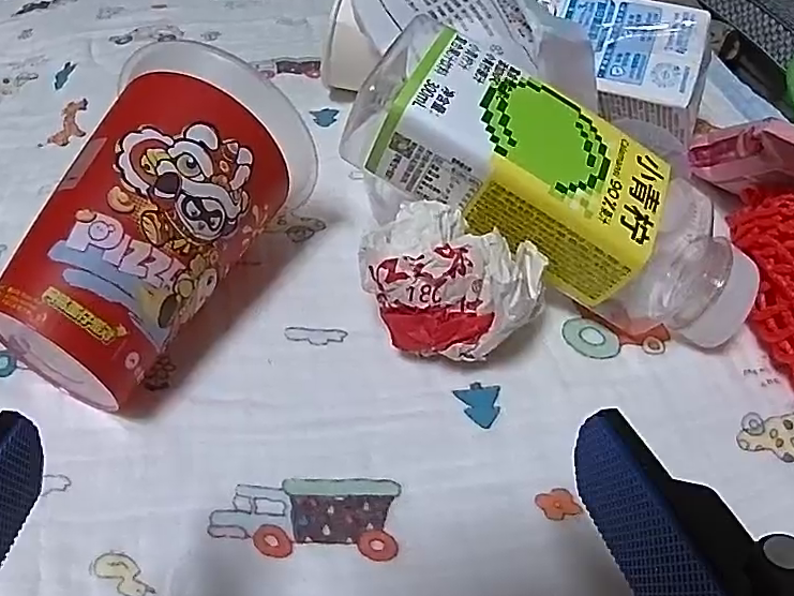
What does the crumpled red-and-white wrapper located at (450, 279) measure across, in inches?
About 2.4 in.

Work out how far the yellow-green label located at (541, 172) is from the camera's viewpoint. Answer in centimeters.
20.4 cm, roughly.

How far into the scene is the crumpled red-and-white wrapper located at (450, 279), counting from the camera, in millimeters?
I'd say 203 mm.

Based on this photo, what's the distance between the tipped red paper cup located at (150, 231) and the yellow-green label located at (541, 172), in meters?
Roughly 0.127 m in a straight line.

